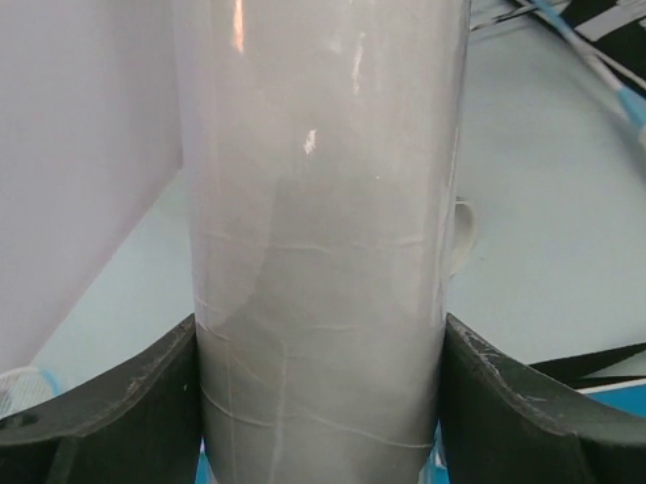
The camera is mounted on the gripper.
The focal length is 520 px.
how far away is the tube at (323, 142) from the surface at (509, 226)
Roughly is fine.
Answer:
Straight-line distance, the surface at (509, 226) to the tube at (323, 142): 354 mm.
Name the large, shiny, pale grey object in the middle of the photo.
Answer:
A cylinder with a wrinkled, glossy covering
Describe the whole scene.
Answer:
A close-up shows a pale grey cylinder with a glossy, wrinkled surface standing upright between two dark gripper fingers. Behind it is a light-coloured surface with a pale wall or panel on the left. Cables and dark strips are visible on the right, along with patches of bright blue near the bottom.
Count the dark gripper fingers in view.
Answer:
There are two dark gripper fingers.
